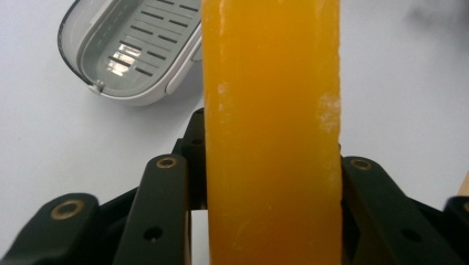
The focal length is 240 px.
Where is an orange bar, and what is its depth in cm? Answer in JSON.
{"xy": [271, 38], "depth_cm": 6.6}
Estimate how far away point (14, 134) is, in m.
0.21
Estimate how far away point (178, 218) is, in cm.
5.7
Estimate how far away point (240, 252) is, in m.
0.07
